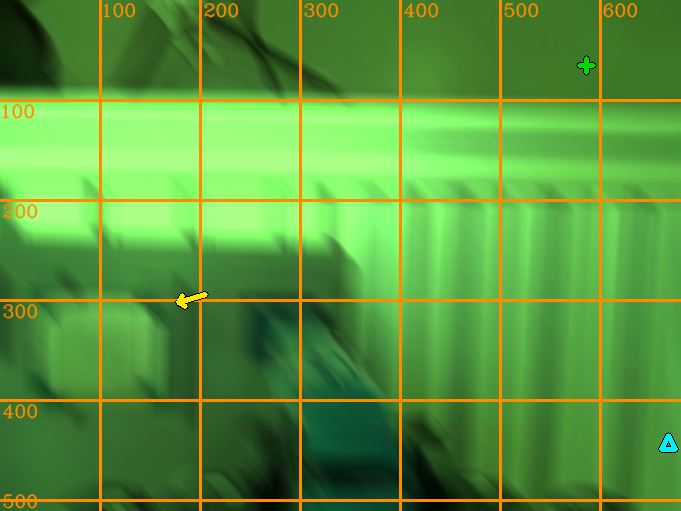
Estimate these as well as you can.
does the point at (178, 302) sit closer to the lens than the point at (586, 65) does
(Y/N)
Y
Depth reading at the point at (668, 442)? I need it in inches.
11 inches
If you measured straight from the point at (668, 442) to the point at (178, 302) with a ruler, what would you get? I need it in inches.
9 inches
